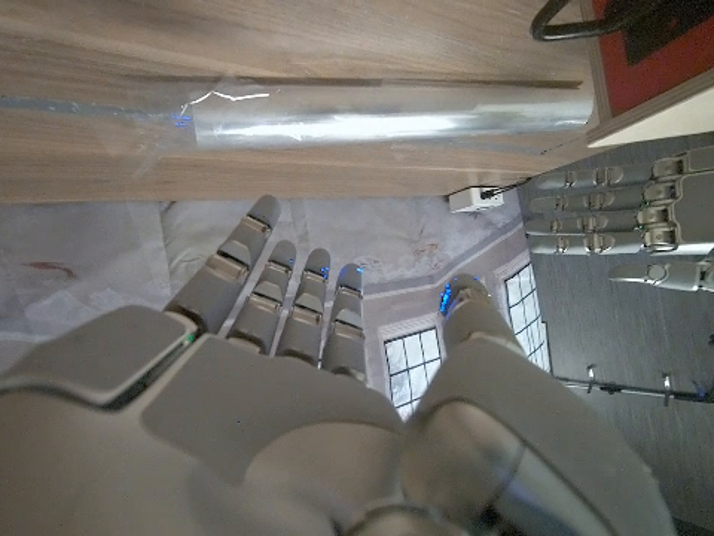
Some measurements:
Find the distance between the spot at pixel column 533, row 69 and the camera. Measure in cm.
about 36.9 cm
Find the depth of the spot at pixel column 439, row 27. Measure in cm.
about 27.0 cm
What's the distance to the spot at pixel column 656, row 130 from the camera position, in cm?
about 24.8 cm
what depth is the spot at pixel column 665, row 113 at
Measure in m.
about 0.217 m
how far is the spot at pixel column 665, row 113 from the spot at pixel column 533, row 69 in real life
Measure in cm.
about 18.6 cm
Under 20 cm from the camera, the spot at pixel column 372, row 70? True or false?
false
